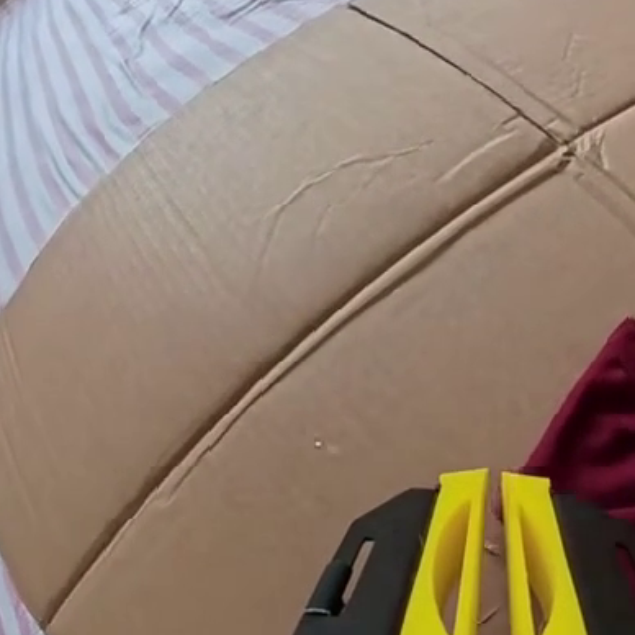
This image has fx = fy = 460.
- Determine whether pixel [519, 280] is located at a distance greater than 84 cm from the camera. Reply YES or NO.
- NO
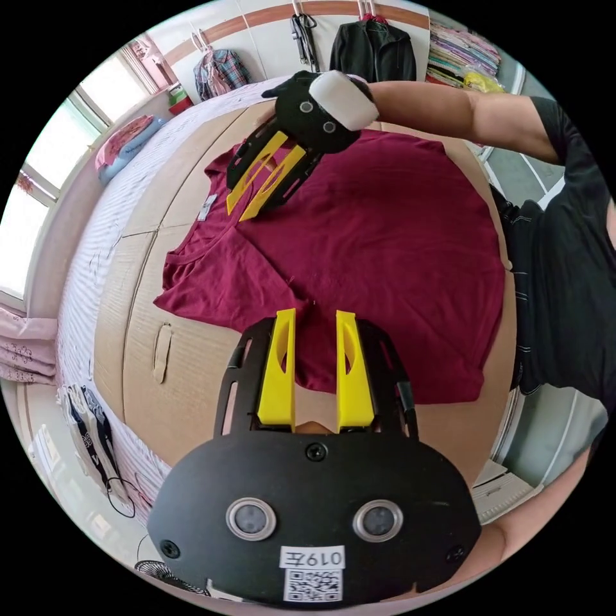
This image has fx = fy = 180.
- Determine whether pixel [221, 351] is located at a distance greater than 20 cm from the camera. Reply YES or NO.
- YES
